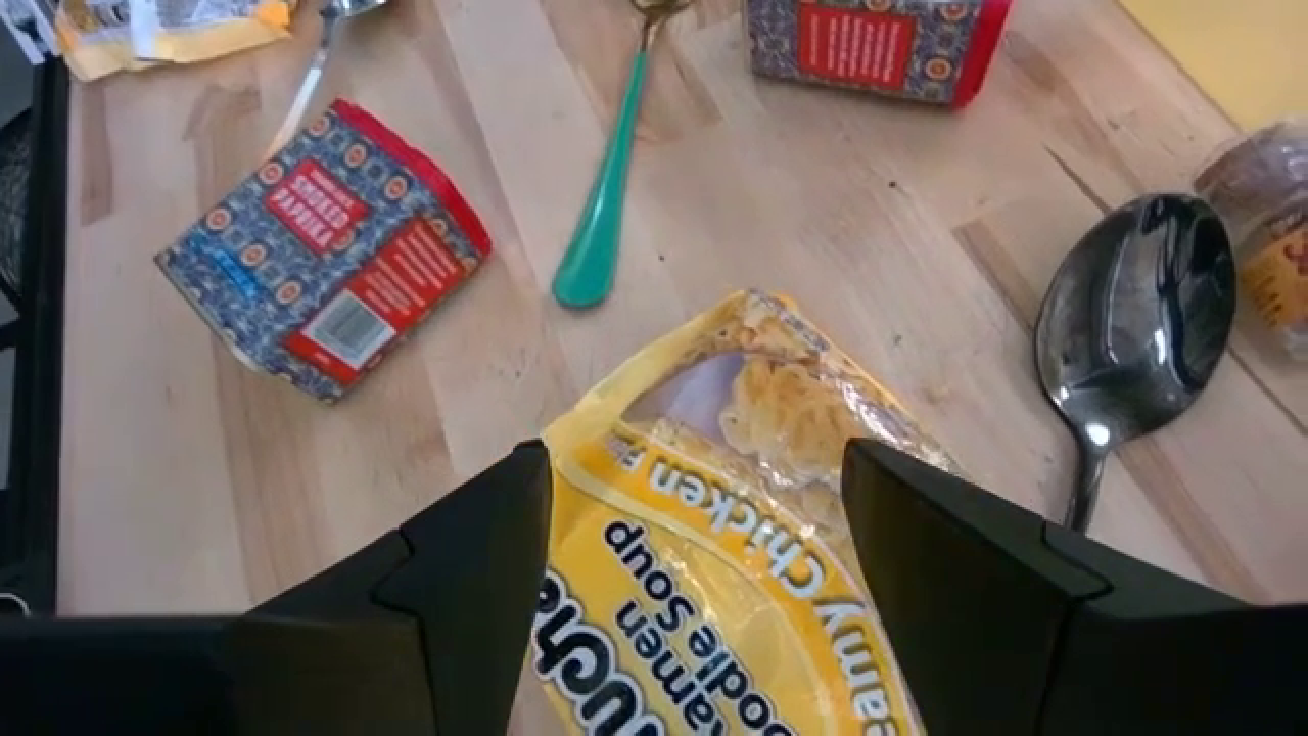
Please tell me the depth of the utensil seen at (1137, 309) as seen from the camera. (in metres) Number only.
Answer: 0.175
Can you estimate how wide the packet seen at (319, 262) actually is (metres)? Number only.
Answer: 0.079
In three-dimensional space, how far apart are the packet seen at (319, 262) and the utensil seen at (1137, 309) (metres)? Number only.
Answer: 0.230
